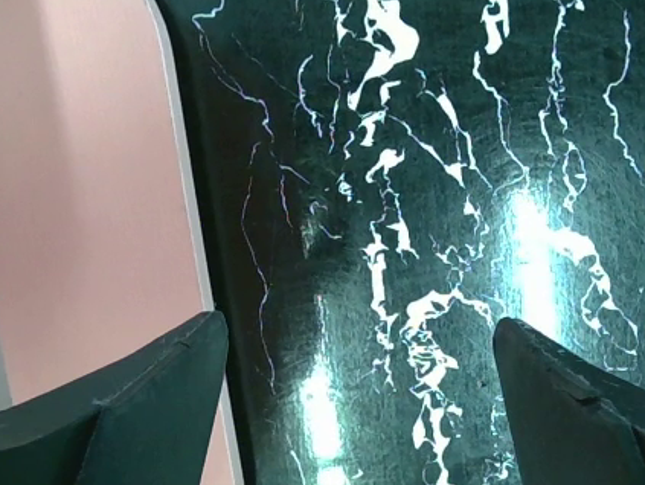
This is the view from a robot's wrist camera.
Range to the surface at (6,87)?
11.2 inches.
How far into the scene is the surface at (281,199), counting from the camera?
12.1 inches.
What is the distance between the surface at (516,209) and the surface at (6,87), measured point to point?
9.8 inches.
